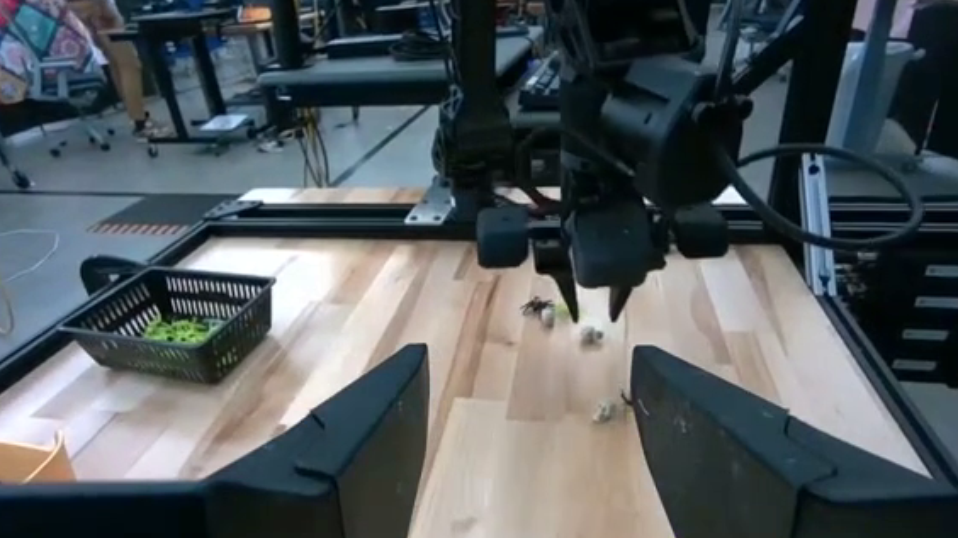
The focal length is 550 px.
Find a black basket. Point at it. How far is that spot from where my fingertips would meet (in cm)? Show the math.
Where the fingertips would meet: at (533, 369), depth ≈ 11.0 cm
Black basket: at (174, 294), depth ≈ 55.7 cm
Forward = object depth − fingertip depth = 55.7 − 11.0 = 44.7 cm
Right of the fingertips ≈ -32.4 cm
Down from the fingertips ≈ 0.3 cm
Distance = √(forward² + right² + down²) = √(44.7² + (-32.4)² + 0.3²) = 55.2 cm
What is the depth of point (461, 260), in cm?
63.8
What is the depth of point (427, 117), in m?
4.330
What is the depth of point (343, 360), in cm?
48.9
